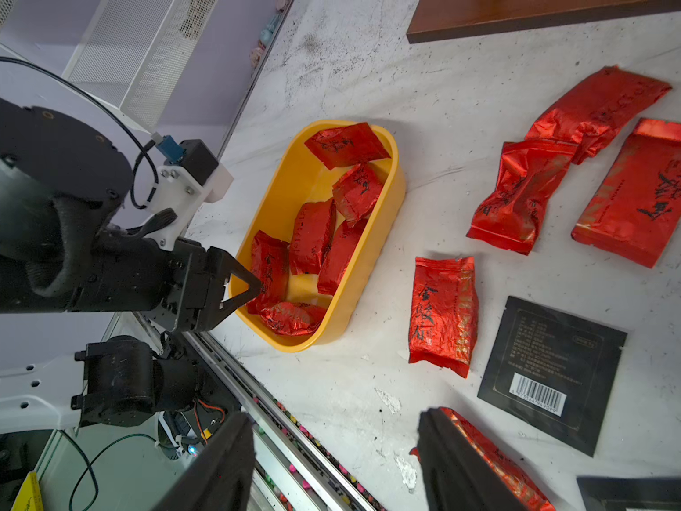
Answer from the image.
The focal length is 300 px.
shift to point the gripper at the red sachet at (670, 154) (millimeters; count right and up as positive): [255, 53]
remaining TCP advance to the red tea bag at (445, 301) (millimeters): 164
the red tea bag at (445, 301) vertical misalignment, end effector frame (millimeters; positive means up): -66
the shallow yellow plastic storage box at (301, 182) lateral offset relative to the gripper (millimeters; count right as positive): -46
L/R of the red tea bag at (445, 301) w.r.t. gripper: right
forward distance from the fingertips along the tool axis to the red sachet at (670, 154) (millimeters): 172
